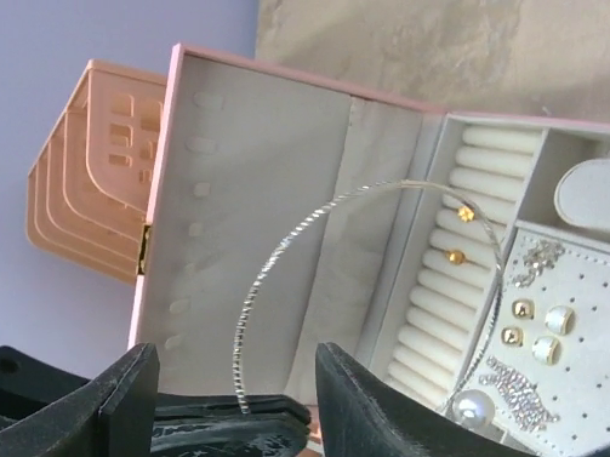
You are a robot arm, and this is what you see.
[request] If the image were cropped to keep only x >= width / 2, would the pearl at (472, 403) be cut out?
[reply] no
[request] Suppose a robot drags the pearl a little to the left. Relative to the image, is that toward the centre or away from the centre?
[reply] toward the centre
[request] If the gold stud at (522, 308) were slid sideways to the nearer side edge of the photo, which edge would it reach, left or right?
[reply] right
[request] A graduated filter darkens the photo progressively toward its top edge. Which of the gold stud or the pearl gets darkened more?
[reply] the gold stud
